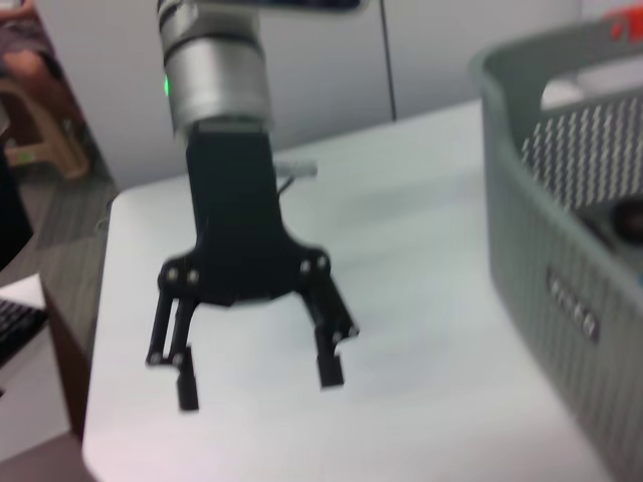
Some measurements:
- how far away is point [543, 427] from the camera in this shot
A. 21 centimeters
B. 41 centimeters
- B
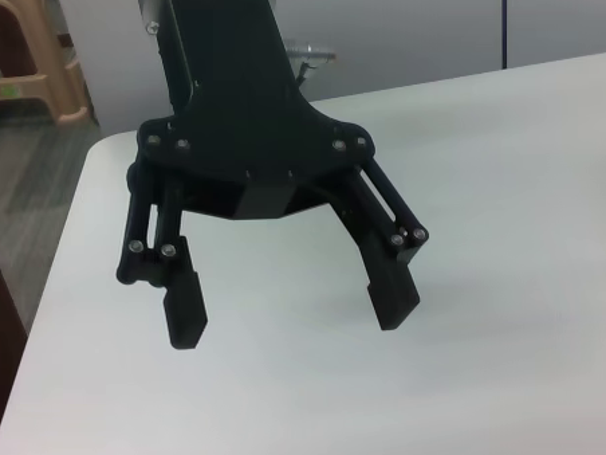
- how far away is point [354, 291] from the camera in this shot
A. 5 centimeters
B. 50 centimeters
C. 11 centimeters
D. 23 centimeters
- B
